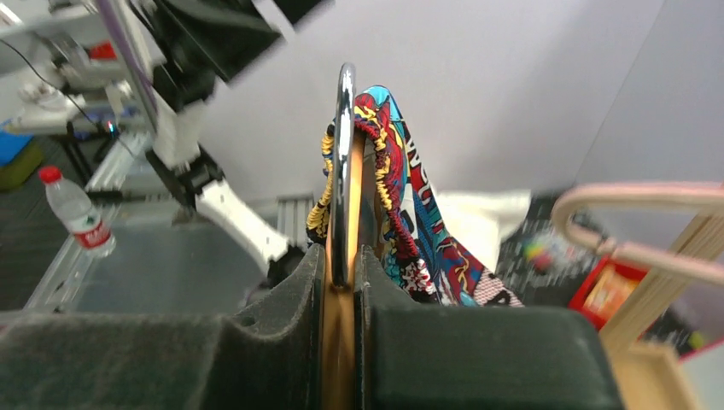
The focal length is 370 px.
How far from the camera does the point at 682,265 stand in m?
0.364

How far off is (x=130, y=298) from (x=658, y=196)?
2.914 ft

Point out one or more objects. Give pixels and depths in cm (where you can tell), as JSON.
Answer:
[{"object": "silver hook", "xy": [344, 171], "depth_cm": 14.7}, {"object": "hanger", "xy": [339, 342]}]

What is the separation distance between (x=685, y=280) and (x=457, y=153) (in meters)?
0.549

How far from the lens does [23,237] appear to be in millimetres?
1855

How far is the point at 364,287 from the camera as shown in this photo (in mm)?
95

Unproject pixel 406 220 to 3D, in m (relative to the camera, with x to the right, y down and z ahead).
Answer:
(0.024, 0.007, 0.202)

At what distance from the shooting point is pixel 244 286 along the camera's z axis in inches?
30.98

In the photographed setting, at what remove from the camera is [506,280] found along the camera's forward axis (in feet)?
2.625

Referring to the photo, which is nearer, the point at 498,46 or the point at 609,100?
the point at 498,46

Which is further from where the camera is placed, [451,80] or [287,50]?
[451,80]

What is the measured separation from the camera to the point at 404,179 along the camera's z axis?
0.206 m

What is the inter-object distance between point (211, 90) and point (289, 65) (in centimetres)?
25.0

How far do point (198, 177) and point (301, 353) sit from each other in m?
0.664

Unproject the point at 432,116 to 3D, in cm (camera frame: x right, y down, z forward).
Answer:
(16.2, -21.4, 86.0)

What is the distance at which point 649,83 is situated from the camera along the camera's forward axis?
79.0cm

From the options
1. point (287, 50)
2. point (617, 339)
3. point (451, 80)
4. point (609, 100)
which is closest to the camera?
point (617, 339)

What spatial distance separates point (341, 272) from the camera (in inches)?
5.13
